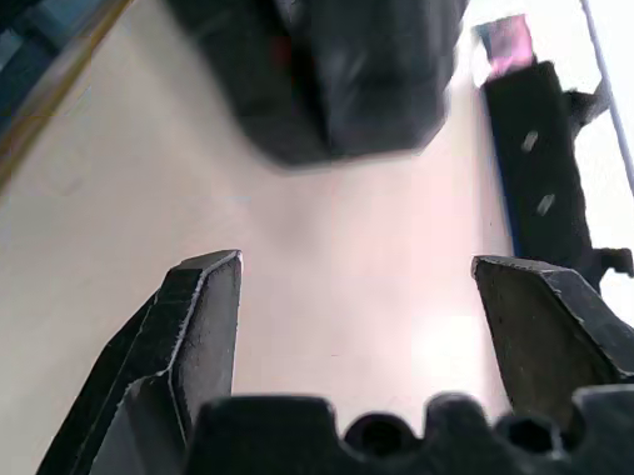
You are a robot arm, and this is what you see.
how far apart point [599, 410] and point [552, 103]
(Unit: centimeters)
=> 62.7cm
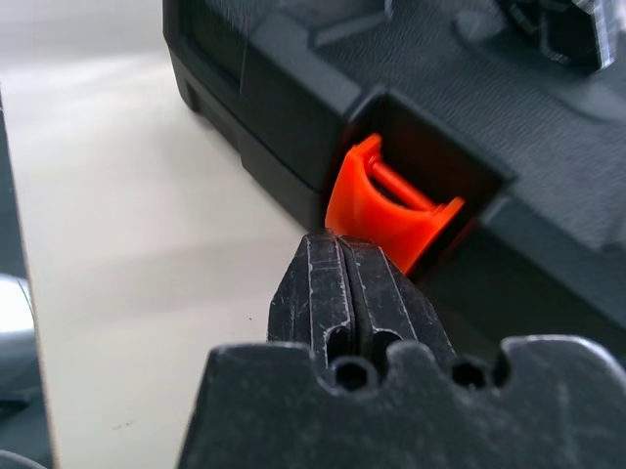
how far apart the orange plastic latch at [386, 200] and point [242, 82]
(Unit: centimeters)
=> 5.6cm
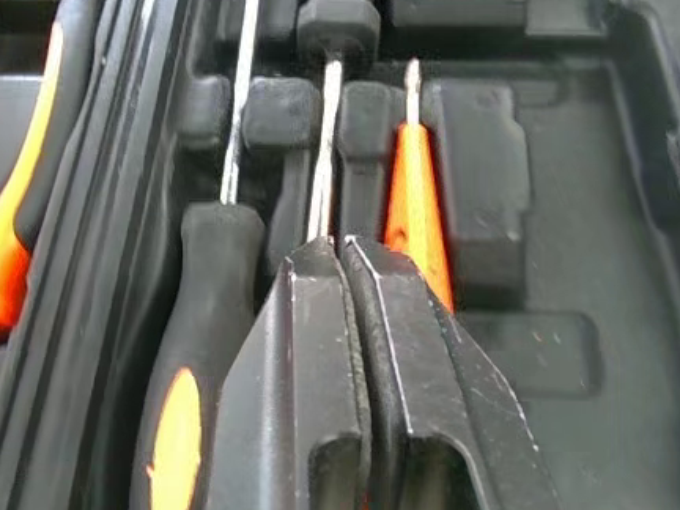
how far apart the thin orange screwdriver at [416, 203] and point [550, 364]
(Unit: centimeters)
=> 4.6cm
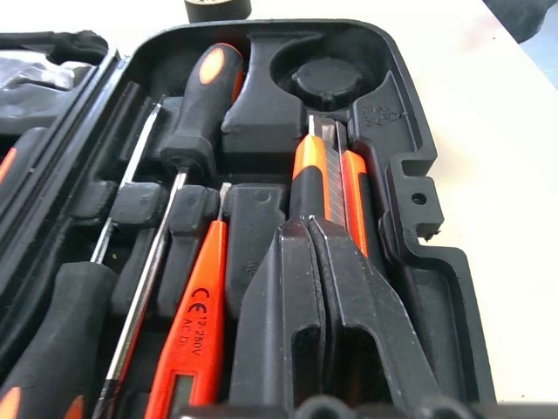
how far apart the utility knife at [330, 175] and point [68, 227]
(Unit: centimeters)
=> 9.8cm
